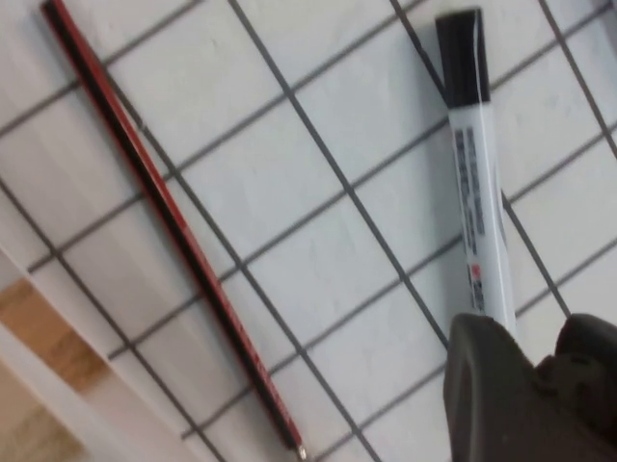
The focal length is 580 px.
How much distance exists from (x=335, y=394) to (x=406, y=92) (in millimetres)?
115

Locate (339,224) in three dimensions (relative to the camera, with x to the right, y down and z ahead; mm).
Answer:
(14, -5, 213)

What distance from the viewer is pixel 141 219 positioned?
200 millimetres

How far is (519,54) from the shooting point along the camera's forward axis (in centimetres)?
21.4

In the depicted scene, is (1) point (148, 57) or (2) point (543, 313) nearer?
(1) point (148, 57)

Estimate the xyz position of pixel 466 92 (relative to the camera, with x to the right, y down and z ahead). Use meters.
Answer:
(0.056, -0.050, 0.199)

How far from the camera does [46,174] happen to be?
0.194m

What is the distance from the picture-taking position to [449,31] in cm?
19.8

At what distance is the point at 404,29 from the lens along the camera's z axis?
0.677ft

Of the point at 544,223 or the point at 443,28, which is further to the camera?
the point at 544,223

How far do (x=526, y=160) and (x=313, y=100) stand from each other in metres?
0.084

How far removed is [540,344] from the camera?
234mm

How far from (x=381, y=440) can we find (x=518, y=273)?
8.4cm

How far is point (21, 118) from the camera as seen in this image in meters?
0.190

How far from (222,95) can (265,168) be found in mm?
29

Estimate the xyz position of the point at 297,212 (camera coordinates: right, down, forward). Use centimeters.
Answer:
(-0.2, -1.0, 21.0)

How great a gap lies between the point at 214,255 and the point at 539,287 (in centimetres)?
12.6

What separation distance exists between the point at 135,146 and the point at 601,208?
17.6 centimetres

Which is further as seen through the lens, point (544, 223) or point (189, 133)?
point (544, 223)

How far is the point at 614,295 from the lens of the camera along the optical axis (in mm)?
236

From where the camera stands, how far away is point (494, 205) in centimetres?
20.6
